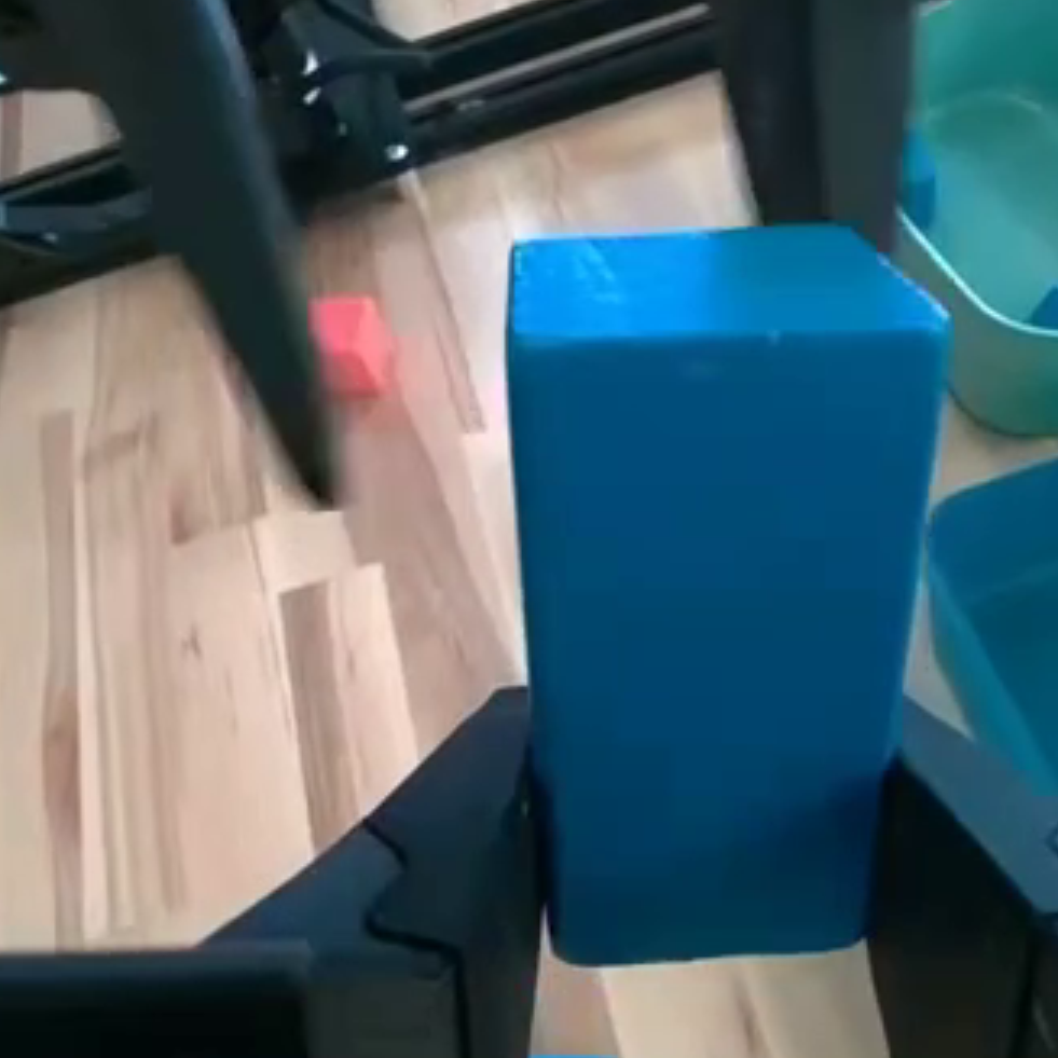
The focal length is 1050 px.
the short blue block at pixel (729, 354) length - 0.064 metres
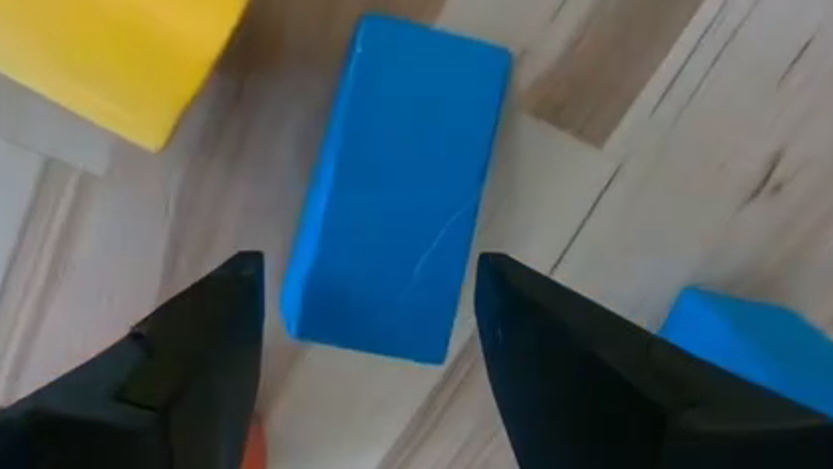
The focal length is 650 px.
the blue block at pixel (372, 283) length - 0.057 metres
